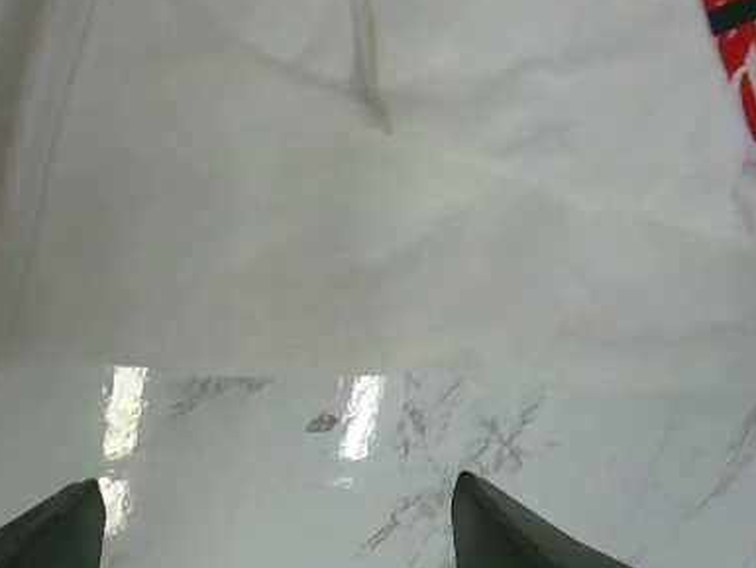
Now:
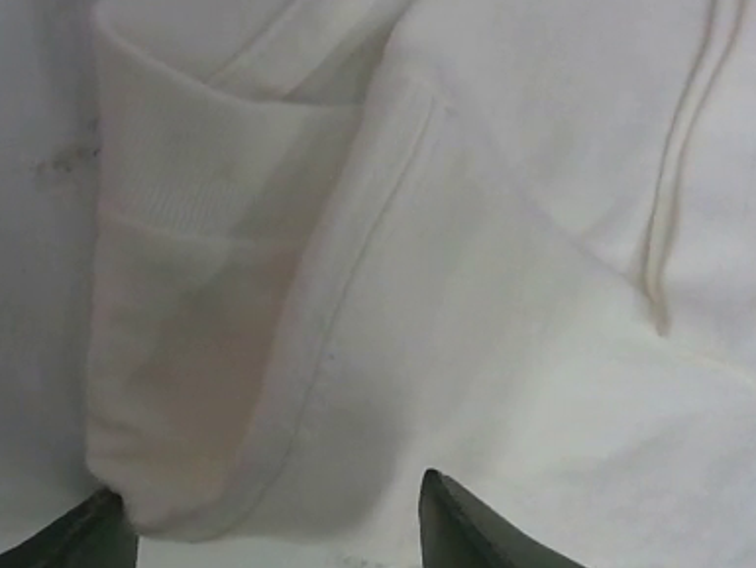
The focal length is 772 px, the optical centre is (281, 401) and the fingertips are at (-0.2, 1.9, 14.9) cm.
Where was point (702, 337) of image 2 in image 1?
[432, 134]
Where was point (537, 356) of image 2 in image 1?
[280, 173]
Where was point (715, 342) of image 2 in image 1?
[447, 138]
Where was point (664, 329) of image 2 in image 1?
[391, 132]
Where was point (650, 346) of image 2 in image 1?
[389, 149]
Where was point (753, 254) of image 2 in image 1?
[463, 56]
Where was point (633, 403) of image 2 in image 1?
[386, 203]
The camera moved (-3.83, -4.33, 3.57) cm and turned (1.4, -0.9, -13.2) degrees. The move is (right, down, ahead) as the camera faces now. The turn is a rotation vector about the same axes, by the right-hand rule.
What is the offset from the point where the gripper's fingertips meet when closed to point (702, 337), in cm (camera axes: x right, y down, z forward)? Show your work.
Match in image 1: (432, 134)
Lens distortion: small
Corrected for the turn = (432, 134) rotated by (-1.4, 0.9, 13.2) degrees = (498, 196)
Disparity in x = 498 - 702 = -204 px
Pixels from centre = 498 - 281 = 217 px
Depth = (focal length · move right - pixels from centre · move ahead) / disparity = (772 · (-3.83) - 217 · 3.57) / (-204) = (-2956.76 - 774.69) / (-204) = -3731.45 / (-204) = 18.3 cm
Right of the camera = (x - centre x) · depth / focal length = (702 - 281) · 18.3 / 772 = 10.0 cm
Down from the camera = (y - centre y) · depth / focal length = (337 - 401) · 18.3 / 772 = -1.5 cm
Offset = (right, down, depth) - fingertips = (10.0, -1.5, 18.3) - (-0.2, 1.9, 14.9) = (10.2, -3.4, 3.4) cm
Would the fingertips close on that exact spot? no
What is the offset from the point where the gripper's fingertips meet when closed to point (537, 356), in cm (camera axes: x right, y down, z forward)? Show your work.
Match in image 1: (280, 173)
Lens distortion: small
Corrected for the turn = (280, 173) rotated by (-1.4, 0.9, 13.2) degrees = (342, 200)
Disparity in x = 342 - 537 = -195 px
Pixels from centre = 342 - 281 = 61 px
Depth = (focal length · move right - pixels from centre · move ahead) / disparity = (772 · (-3.83) - 61 · 3.57) / (-195) = (-2956.76 - 217.77) / (-195) = -3174.53 / (-195) = 16.3 cm
Right of the camera = (x - centre x) · depth / focal length = (537 - 281) · 16.3 / 772 = 5.4 cm
Down from the camera = (y - centre y) · depth / focal length = (356 - 401) · 16.3 / 772 = -1.0 cm
Offset = (right, down, depth) - fingertips = (5.4, -1.0, 16.3) - (-0.2, 1.9, 14.9) = (5.6, -2.9, 1.4) cm
Would the fingertips close on that exact spot? no
